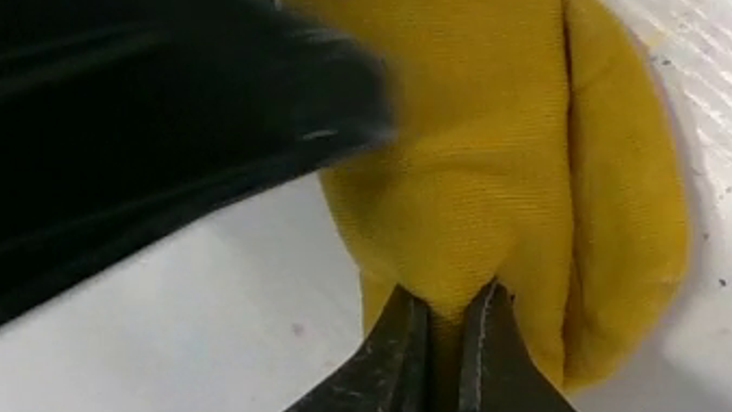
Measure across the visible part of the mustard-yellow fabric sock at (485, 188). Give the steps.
Physical size ~ 6.0 cm
Edge pixels: (340, 233), (669, 132)
Size in pixels = sqrt((669 - 340)**2 + (233 - 132)**2) = 344 px
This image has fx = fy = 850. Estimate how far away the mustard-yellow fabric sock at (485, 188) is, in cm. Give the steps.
Depth = focal length * physical size / size in pixels = 850 * 6.0 / 344 = 14.8 cm
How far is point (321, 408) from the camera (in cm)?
8.9
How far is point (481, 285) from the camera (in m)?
0.136
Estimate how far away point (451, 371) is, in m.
0.101
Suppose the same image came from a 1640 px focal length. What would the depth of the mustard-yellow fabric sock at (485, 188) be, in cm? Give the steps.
Depth = focal length * physical size / size in pixels = 1640 * 6.0 / 344 = 28.6 cm
